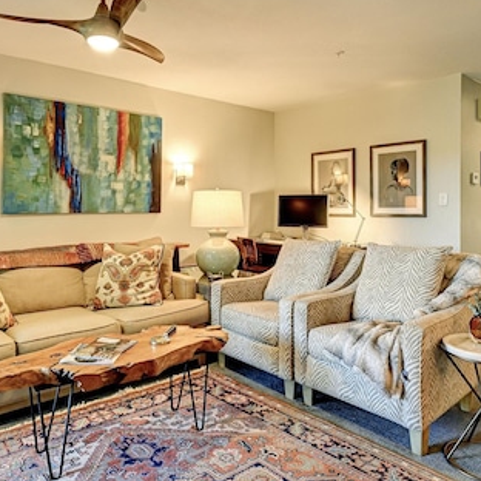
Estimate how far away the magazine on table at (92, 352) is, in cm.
223.8
